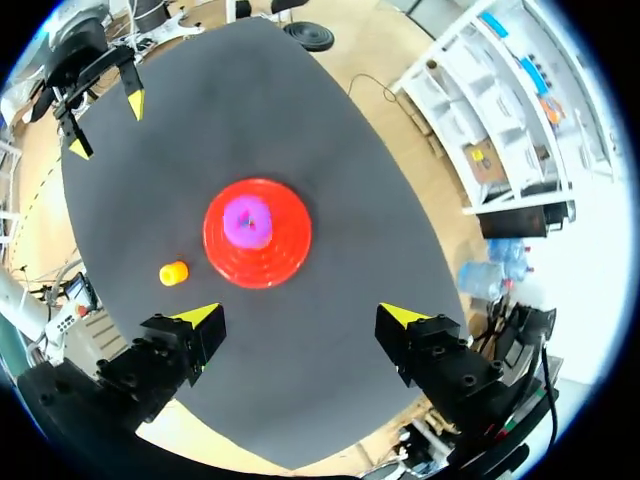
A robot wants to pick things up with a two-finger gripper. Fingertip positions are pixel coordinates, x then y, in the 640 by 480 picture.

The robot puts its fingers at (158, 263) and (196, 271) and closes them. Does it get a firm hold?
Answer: Yes

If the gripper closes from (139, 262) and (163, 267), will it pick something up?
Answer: No

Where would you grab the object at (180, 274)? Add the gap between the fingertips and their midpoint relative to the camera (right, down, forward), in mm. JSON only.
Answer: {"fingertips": [[171, 257], [182, 288]], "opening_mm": 50, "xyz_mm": [-205, 61, 281]}

